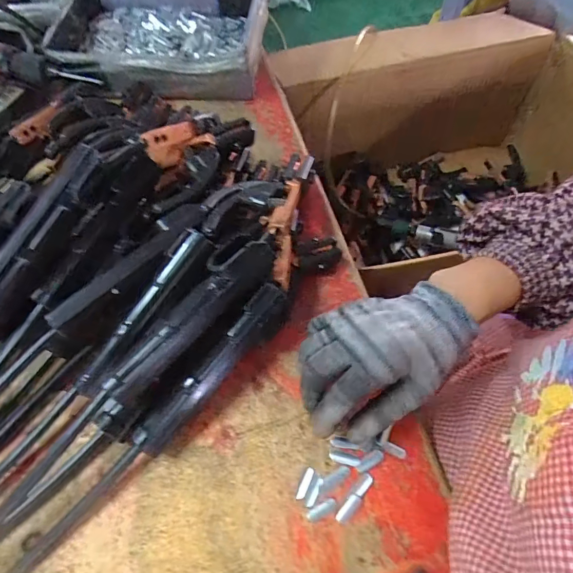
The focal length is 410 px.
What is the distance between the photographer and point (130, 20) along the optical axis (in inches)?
22.71

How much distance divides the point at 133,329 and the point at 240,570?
194 millimetres

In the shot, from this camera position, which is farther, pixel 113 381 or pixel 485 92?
pixel 485 92

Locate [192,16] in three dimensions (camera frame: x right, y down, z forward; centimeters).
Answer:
(-13.4, -38.7, 58.5)

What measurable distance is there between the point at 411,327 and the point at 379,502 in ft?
0.432

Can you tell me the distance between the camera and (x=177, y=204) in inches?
14.57

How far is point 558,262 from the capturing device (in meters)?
0.304

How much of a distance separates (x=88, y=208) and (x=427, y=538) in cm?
35.7

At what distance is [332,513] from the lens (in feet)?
0.961

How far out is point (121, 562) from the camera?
28.5cm

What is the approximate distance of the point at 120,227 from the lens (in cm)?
36.6

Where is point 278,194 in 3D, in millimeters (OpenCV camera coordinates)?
(-7, -82, 362)

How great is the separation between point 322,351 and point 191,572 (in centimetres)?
17.6

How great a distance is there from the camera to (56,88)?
1.616 ft

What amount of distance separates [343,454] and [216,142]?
11.96 inches

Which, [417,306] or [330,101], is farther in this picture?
[330,101]

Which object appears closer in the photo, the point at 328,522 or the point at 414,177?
the point at 328,522

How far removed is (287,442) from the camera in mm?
320

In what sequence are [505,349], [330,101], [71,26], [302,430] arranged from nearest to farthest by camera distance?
1. [302,430]
2. [505,349]
3. [71,26]
4. [330,101]

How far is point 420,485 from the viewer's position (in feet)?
0.987

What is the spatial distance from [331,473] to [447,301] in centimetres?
15.3

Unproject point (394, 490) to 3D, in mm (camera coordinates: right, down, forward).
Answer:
(80, 150, 301)

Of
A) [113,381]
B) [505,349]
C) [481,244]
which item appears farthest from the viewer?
[505,349]
